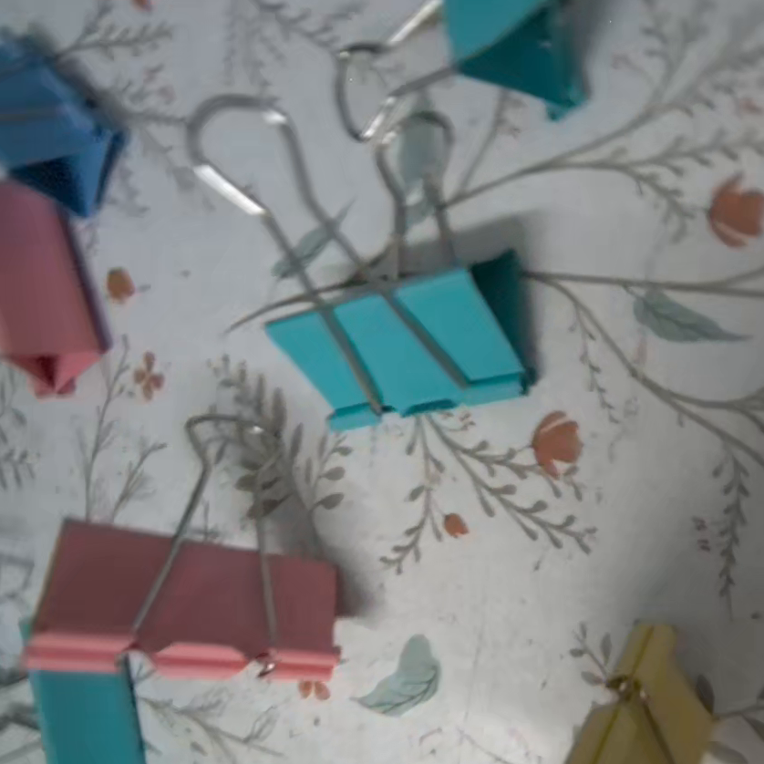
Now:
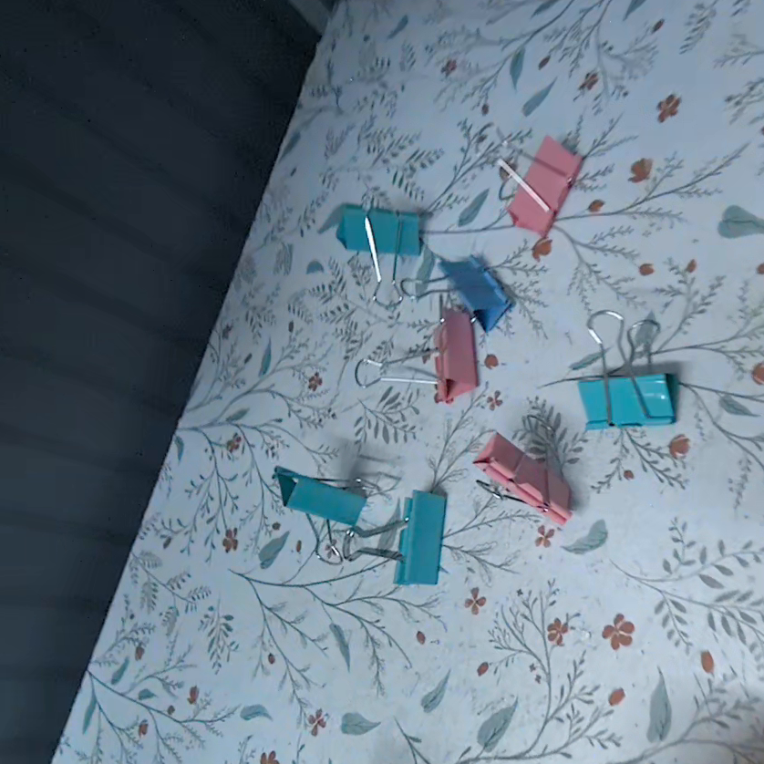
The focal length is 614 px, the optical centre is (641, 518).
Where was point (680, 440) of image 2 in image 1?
[557, 429]
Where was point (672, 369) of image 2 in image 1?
[502, 241]
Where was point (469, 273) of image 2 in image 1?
[6, 76]
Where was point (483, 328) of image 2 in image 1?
[78, 210]
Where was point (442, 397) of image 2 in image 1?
[45, 385]
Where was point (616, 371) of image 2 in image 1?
[369, 270]
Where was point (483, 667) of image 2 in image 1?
out of view
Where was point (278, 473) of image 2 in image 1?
out of view
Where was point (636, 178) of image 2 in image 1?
out of view
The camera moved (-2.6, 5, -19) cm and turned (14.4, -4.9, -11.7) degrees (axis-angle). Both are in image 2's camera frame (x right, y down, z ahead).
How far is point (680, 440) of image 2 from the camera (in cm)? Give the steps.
In image 1: (557, 429)
Lens distortion: small
Without the rotation = (557, 429) rotated by (-14.4, 4.9, 11.7) degrees = (614, 574)
Disparity in y = 574 - 440 = 134 px
Pixels from centre = 574 - 518 = 56 px
Depth = (focal length * move down - pixels from centre * move ahead) / disparity = (614 * 5 - 56 * (-19)) / 134 = (3070 - (-1064)) / 134 = 4134 / 134 = 30.9 cm
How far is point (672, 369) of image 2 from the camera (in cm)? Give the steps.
In image 1: (502, 241)
Lens distortion: small, but non-square pixels can throw off triangulation
Estimated depth ≈ 33.0 cm
